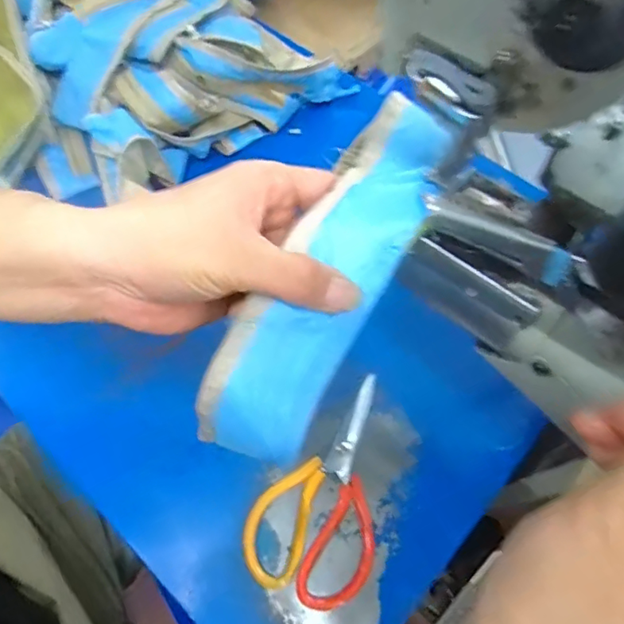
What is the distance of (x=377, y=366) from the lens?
488mm

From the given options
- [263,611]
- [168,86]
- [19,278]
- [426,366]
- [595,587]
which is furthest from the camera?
[168,86]

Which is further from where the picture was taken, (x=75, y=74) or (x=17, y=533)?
(x=75, y=74)

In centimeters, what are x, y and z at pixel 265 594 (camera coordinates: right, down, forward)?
(-3.7, 22.7, 41.1)

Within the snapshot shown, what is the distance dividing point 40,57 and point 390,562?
0.620 m

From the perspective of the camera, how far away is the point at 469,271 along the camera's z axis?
244 mm

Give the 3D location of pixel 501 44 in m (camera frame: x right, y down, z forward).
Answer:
(0.058, -0.082, 0.156)

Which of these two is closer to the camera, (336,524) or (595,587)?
(595,587)

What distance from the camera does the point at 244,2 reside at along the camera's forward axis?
0.687 meters

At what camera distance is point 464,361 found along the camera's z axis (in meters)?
0.456

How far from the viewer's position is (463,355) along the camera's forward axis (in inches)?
17.94

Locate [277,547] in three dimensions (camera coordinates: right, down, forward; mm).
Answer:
(-29, 195, 424)

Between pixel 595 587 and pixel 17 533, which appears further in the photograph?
pixel 17 533

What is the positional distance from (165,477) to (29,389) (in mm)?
162

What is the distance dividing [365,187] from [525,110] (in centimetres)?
9.6

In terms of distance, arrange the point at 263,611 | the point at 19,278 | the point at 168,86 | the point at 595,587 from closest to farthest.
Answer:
the point at 595,587
the point at 19,278
the point at 263,611
the point at 168,86

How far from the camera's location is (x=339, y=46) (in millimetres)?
769

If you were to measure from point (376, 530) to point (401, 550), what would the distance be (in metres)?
0.026

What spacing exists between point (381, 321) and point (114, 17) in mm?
454

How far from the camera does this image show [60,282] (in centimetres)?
22.7

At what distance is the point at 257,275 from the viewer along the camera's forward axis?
21.9 centimetres

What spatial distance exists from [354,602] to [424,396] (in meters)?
0.180

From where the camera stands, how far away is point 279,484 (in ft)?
1.453
